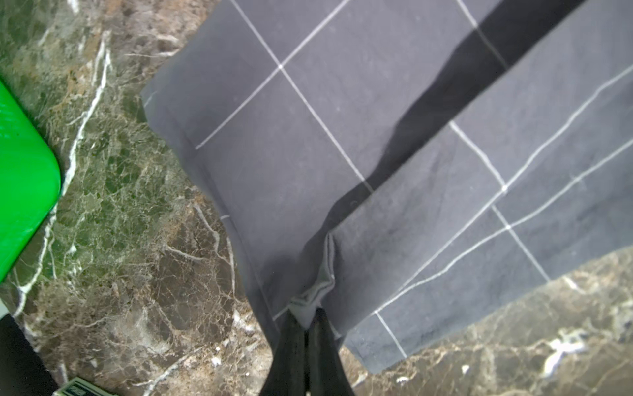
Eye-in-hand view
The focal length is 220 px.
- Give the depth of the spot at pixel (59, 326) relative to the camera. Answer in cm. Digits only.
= 21.7
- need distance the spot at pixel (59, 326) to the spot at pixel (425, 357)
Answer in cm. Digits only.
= 33.0
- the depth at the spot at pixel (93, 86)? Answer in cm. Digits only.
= 17.6
